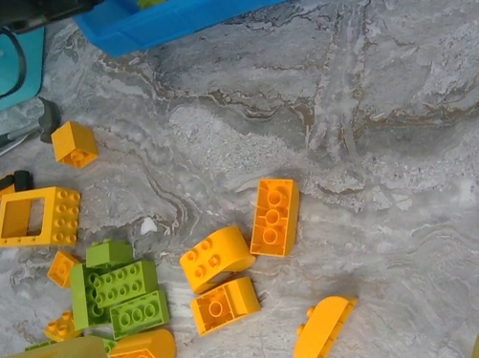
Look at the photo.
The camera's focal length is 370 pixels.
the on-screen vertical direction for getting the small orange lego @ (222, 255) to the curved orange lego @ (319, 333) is down
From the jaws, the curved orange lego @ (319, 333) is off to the right as seen in the photo.
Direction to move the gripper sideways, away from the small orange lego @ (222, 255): right.
